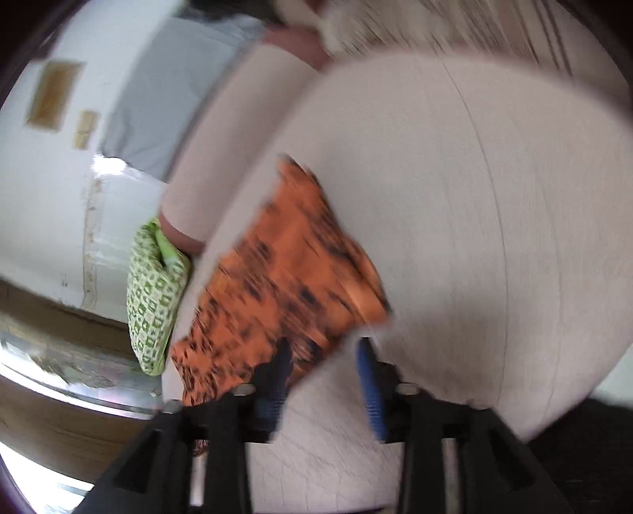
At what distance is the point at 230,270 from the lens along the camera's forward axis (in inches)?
13.56

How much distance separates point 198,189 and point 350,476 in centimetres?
72.7

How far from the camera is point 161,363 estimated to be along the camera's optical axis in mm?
752

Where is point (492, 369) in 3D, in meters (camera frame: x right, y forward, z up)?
(0.090, 0.097, -0.048)

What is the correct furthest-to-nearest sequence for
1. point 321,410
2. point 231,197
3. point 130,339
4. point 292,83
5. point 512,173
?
point 130,339 → point 231,197 → point 292,83 → point 321,410 → point 512,173

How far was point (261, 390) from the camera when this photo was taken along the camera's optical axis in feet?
0.256

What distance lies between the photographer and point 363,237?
198 mm

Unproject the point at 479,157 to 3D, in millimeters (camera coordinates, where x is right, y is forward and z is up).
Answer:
(114, 131, 86)

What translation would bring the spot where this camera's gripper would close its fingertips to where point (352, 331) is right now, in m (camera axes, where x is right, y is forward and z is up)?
(0.022, 0.042, -0.003)

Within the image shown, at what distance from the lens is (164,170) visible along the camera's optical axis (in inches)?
25.26

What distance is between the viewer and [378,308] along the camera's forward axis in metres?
0.154

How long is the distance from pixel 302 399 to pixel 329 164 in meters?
0.257

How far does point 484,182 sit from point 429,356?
0.119 metres

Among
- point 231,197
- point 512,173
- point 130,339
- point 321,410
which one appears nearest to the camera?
point 512,173

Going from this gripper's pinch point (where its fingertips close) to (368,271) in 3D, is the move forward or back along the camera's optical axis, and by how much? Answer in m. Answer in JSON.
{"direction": "forward", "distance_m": 0.043}

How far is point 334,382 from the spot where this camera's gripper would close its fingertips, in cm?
6.4

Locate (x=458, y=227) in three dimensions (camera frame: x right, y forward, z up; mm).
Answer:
(89, 136, 32)

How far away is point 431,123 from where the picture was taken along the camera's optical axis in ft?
0.559

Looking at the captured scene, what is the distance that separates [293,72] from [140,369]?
61.05 inches

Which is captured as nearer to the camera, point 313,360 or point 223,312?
point 313,360

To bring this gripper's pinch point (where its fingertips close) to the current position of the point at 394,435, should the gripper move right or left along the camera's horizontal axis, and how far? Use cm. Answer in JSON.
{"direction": "right", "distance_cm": 2.4}

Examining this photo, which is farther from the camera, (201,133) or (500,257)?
(201,133)

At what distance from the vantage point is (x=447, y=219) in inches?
5.64

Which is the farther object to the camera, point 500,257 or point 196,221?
point 196,221

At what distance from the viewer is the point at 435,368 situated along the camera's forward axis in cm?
12.3

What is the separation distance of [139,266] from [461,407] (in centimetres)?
90.5

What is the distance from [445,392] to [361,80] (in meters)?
0.410
